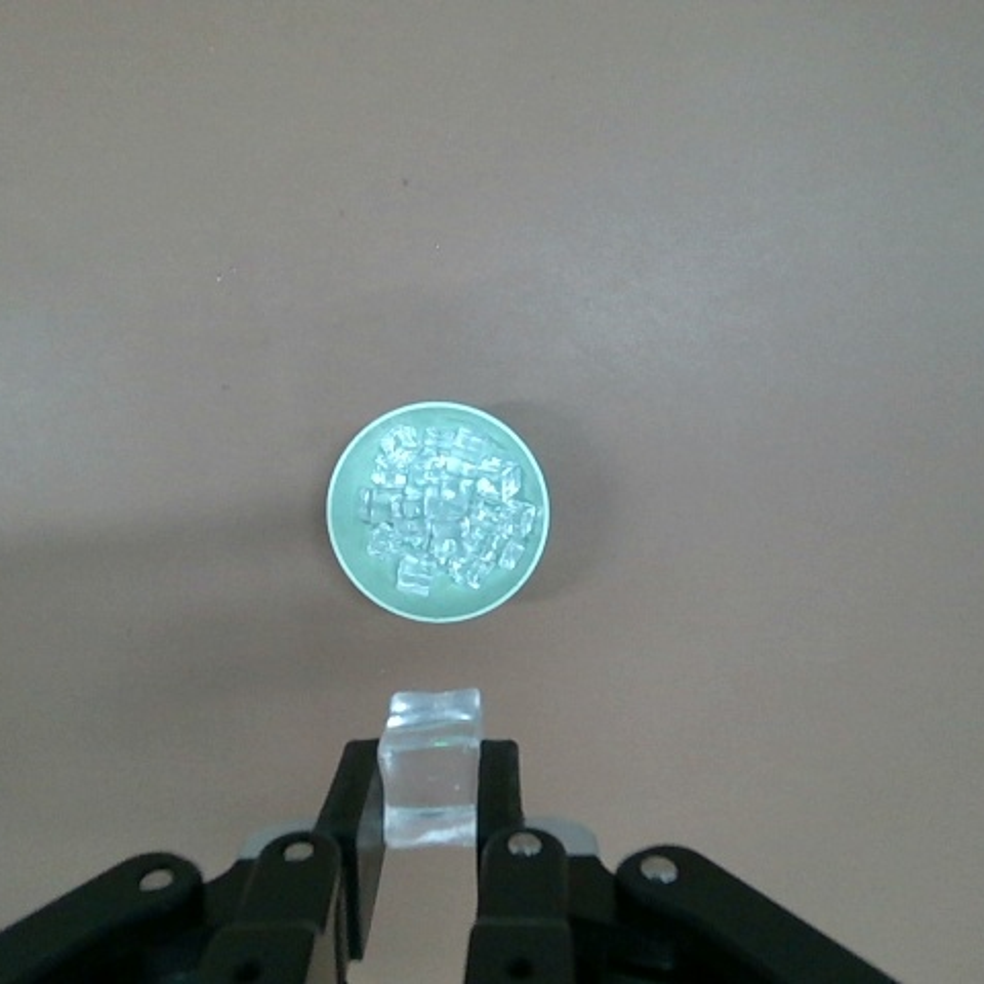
What's the camera depth reading for the pale green bowl at pixel (452, 603) in millimetres? -> 505 mm
How wide is the pale green bowl at pixel (452, 603) from the gripper's point of view in millimetres? -> 136 mm
Between the pale green bowl at pixel (452, 603) and the ice at pixel (429, 749), how far is it in millimetres? -> 359 mm
Estimate depth: the ice at pixel (429, 749). Measure in millimetres. -> 146 mm
